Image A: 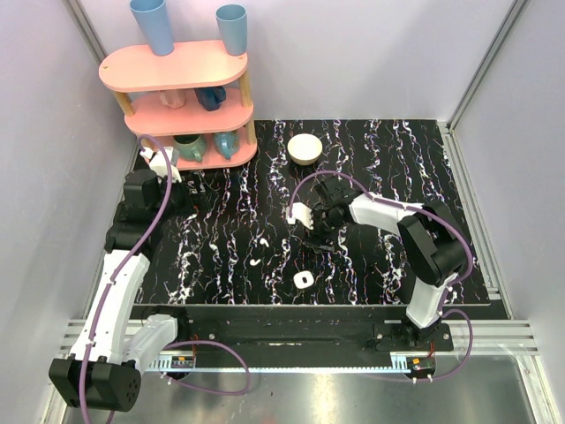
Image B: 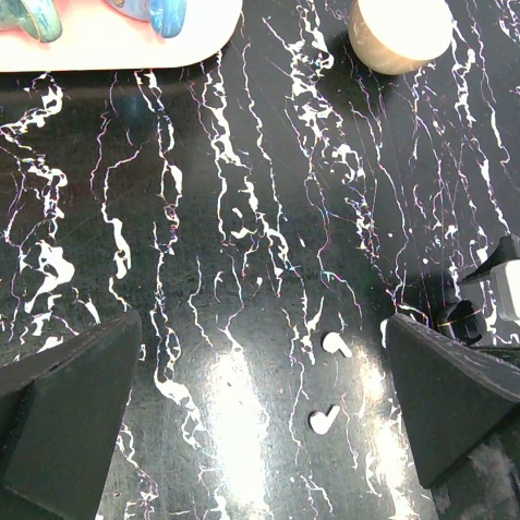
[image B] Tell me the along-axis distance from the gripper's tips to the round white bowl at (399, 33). 15.0 inches
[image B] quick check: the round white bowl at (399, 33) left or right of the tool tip right
